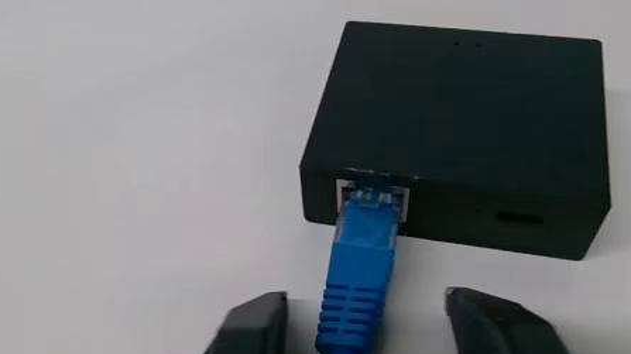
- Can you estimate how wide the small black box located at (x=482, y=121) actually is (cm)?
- roughly 5.5 cm
